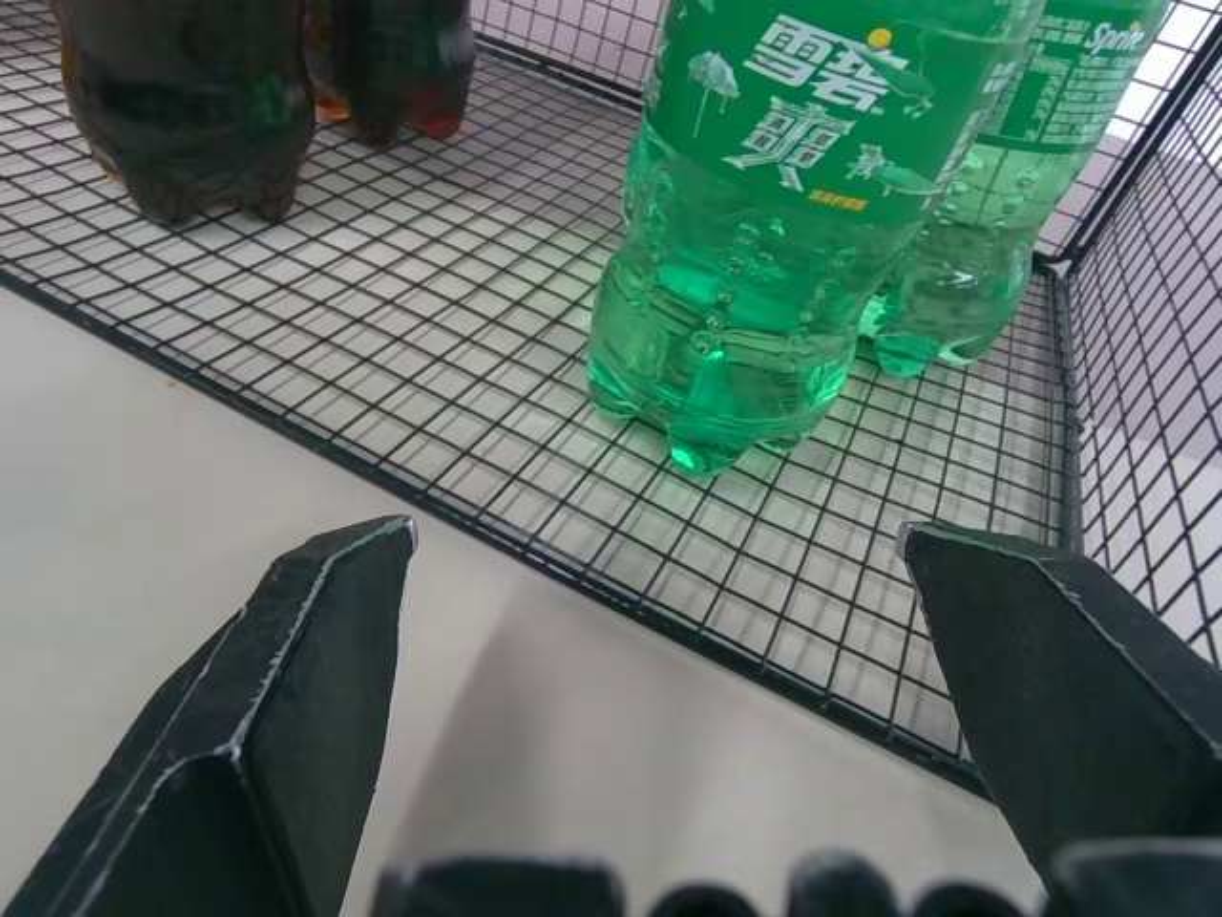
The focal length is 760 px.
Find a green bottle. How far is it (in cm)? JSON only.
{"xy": [802, 213], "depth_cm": 13.7}
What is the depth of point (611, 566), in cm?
16.0
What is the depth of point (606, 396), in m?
0.186
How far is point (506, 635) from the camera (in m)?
0.142
